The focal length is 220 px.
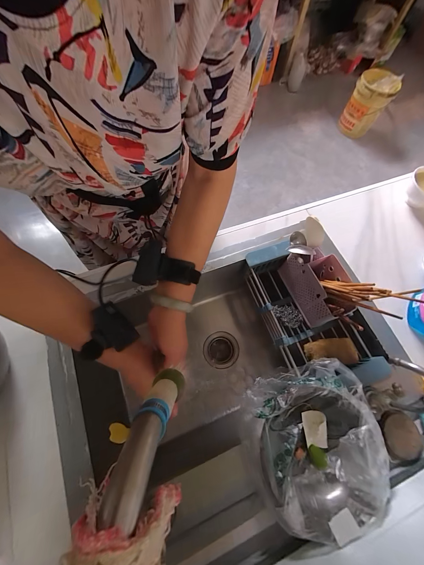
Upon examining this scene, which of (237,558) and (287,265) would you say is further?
(287,265)

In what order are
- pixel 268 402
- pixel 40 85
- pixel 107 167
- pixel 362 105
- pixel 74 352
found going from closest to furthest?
pixel 40 85
pixel 107 167
pixel 268 402
pixel 74 352
pixel 362 105

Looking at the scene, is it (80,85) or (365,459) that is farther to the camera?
(365,459)

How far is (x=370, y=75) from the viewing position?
1.741 metres

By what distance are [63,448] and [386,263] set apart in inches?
32.95

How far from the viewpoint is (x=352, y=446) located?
1.231 feet

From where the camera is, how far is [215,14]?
0.162 m

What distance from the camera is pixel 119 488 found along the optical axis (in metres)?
0.128

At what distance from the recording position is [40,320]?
0.293 meters

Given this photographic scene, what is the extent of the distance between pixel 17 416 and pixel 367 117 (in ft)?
8.854

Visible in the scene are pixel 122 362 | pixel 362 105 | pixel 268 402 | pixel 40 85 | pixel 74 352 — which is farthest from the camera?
pixel 362 105

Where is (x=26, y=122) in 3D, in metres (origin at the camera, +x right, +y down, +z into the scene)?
(-0.158, -0.136, 0.186)

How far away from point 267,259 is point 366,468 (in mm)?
426

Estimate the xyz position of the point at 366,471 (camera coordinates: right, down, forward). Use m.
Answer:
(0.248, 0.304, 0.350)

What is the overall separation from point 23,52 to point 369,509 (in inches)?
25.81

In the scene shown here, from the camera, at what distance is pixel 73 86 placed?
0.559 ft

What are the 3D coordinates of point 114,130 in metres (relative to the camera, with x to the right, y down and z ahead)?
(-0.098, -0.153, 0.220)

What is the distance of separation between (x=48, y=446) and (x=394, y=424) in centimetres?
65.7

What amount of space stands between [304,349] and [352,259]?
27.3 centimetres

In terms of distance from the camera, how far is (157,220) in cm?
57.7

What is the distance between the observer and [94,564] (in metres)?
0.096

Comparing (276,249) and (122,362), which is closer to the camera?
(122,362)

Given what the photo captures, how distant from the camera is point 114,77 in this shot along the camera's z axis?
0.179 meters
